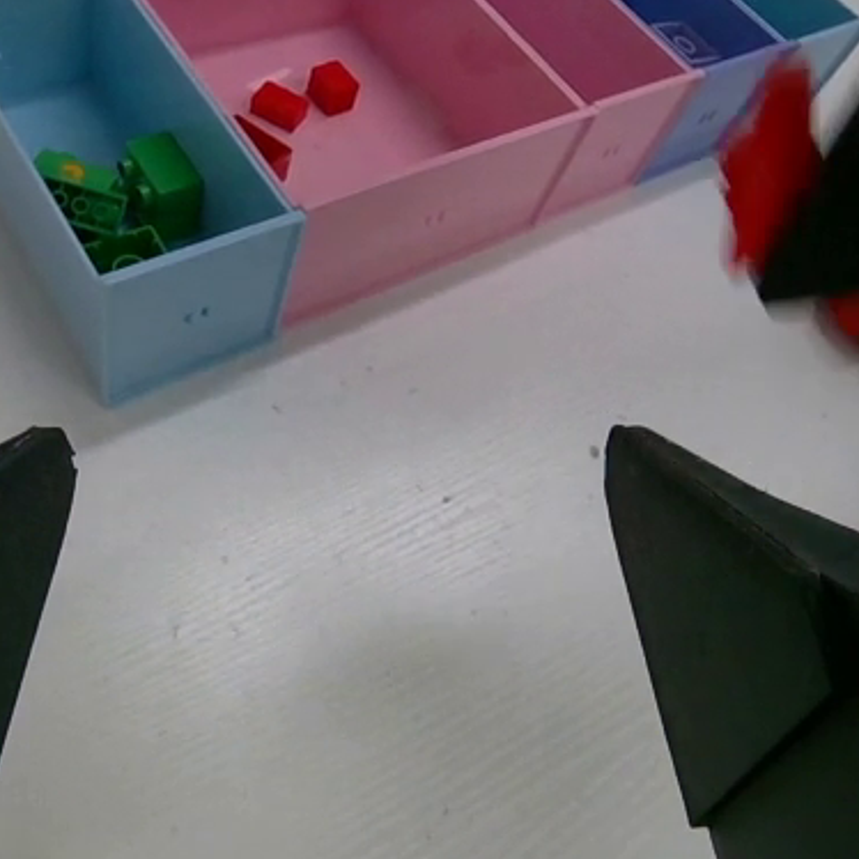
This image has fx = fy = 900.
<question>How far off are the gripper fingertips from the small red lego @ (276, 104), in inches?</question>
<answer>12.1 inches.</answer>
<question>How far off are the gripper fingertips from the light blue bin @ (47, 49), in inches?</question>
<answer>12.3 inches.</answer>
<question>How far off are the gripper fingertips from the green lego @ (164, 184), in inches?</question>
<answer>9.1 inches.</answer>
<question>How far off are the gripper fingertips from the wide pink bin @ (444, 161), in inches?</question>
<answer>8.3 inches.</answer>
